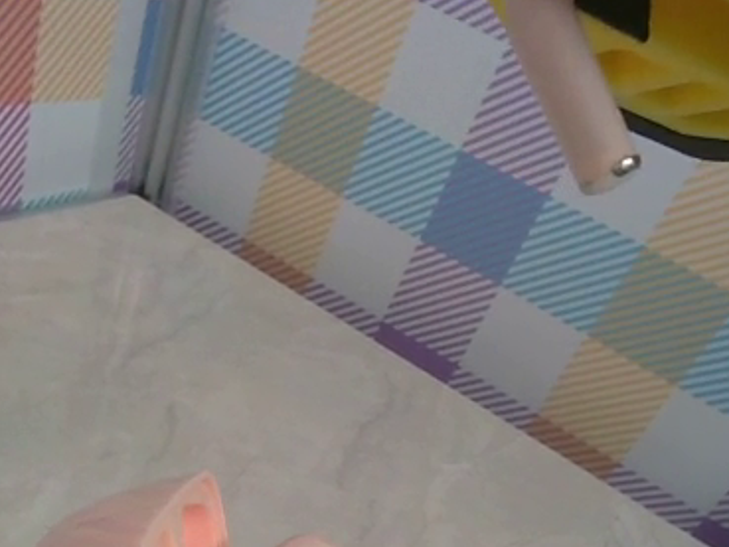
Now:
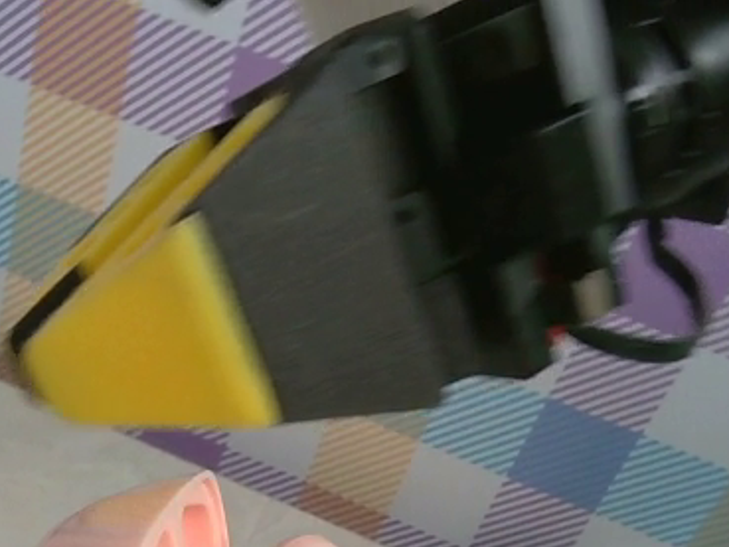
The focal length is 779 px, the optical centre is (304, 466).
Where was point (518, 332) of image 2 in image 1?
moved
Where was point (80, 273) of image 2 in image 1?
moved
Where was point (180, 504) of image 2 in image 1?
moved
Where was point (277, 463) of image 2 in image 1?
[510, 390]
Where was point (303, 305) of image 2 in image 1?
out of view
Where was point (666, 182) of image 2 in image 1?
moved
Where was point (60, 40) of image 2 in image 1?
out of view
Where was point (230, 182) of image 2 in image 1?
moved
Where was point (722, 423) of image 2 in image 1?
out of view
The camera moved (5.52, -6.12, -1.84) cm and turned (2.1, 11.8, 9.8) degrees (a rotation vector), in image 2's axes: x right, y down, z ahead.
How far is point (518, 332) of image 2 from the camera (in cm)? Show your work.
Same point in image 1: it moved, so can't triangulate
Estimated depth ~ 14.3 cm
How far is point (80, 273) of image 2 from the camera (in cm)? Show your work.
Same point in image 1: it moved, so can't triangulate
Estimated depth ~ 14.6 cm
